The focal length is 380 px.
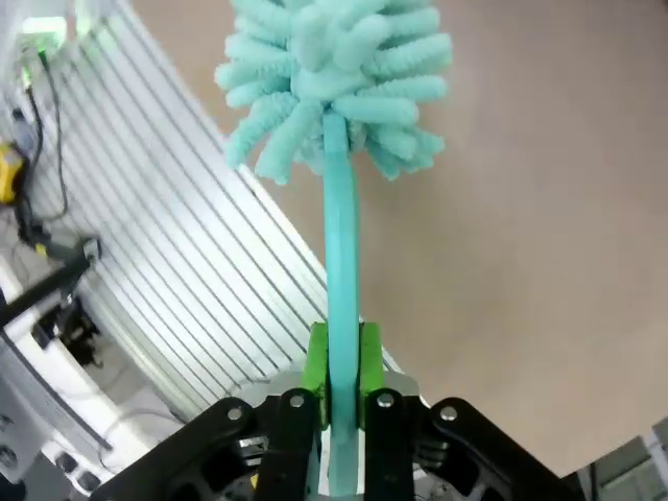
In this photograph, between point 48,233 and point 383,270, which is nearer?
point 383,270

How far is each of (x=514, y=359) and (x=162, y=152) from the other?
1.620ft

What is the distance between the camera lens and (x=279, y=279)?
1.646 ft

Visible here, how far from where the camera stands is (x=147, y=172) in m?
0.478

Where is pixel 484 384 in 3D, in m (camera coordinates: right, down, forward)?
(0.153, 0.128, 0.347)

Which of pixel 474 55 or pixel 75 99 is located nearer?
pixel 474 55

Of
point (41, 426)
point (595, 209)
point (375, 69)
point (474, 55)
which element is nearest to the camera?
point (375, 69)

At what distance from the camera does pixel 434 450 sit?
0.091m

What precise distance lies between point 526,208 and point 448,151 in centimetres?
8.0

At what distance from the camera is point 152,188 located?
0.486 m

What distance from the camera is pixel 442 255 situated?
305 mm

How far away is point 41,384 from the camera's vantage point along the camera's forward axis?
0.563 meters

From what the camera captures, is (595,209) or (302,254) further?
(302,254)

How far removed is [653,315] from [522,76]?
27.3 centimetres

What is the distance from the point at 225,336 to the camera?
561mm

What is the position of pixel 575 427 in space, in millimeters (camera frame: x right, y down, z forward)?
(286, 201, 350)

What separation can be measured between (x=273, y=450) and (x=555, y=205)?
285mm

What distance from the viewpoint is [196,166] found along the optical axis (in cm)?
46.1

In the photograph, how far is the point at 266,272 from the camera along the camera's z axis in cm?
50.2

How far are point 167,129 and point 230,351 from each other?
346 millimetres

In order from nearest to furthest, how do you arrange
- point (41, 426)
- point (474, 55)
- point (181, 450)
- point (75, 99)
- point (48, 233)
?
1. point (181, 450)
2. point (474, 55)
3. point (75, 99)
4. point (48, 233)
5. point (41, 426)

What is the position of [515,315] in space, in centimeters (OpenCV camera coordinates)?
(16.4, 5.2, 31.3)

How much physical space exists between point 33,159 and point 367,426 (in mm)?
703
